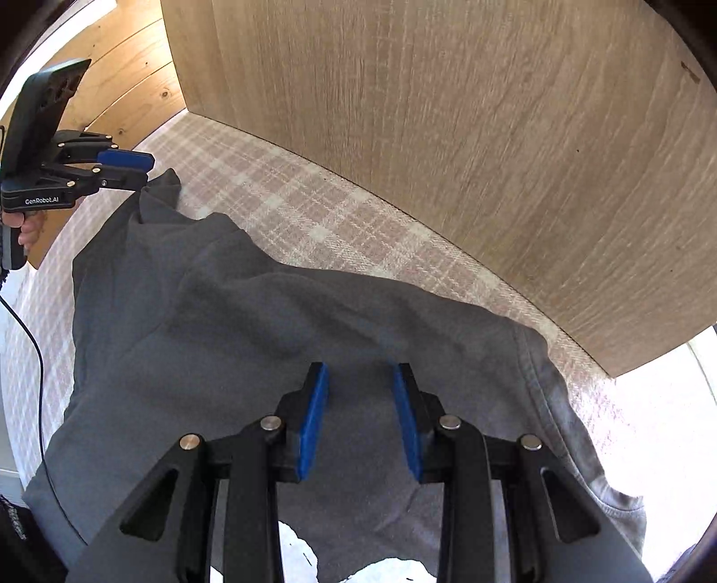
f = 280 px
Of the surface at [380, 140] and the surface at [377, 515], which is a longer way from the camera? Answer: The surface at [380, 140]
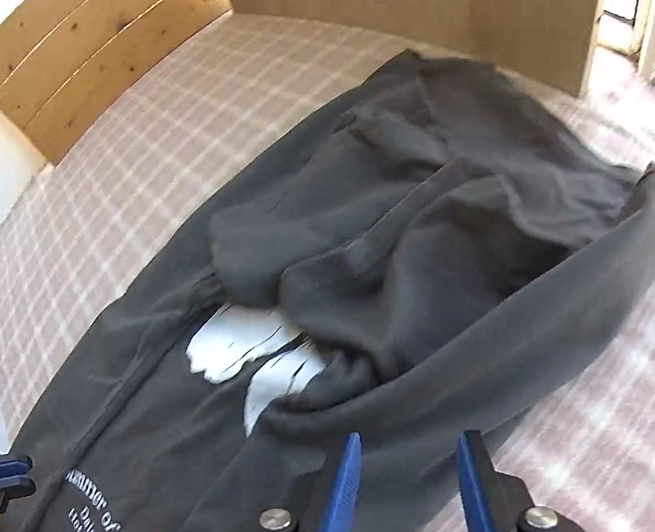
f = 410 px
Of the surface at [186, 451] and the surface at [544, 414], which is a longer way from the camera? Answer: The surface at [186, 451]
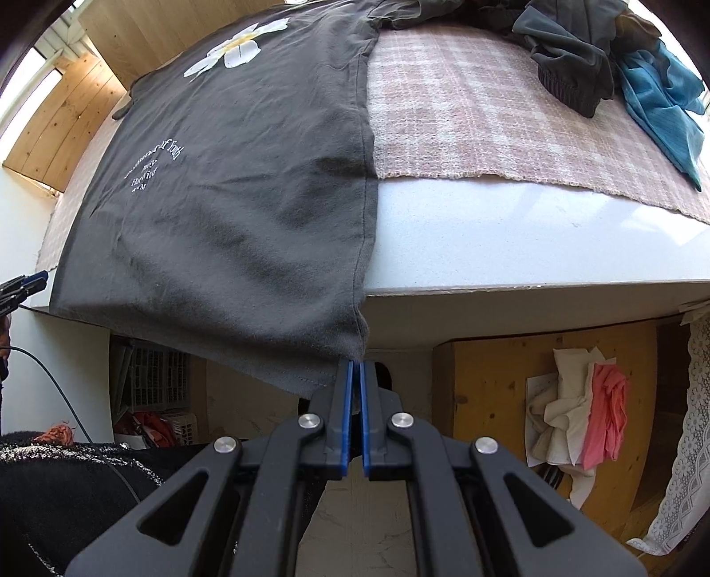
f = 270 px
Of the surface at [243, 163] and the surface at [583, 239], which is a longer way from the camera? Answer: The surface at [243, 163]
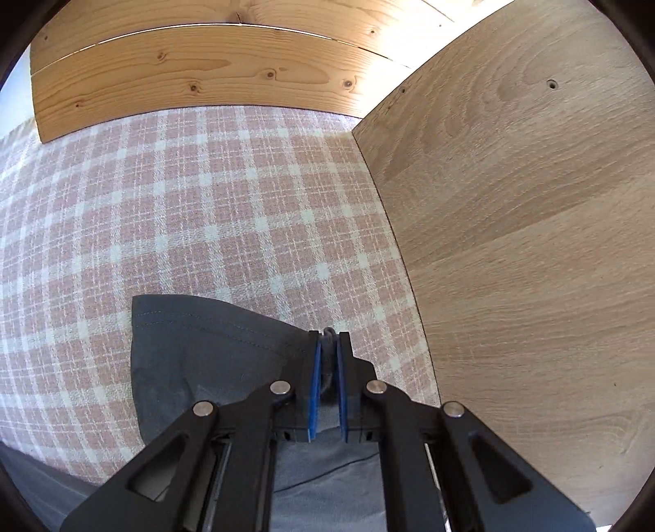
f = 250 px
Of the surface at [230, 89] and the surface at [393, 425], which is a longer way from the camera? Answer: The surface at [230, 89]
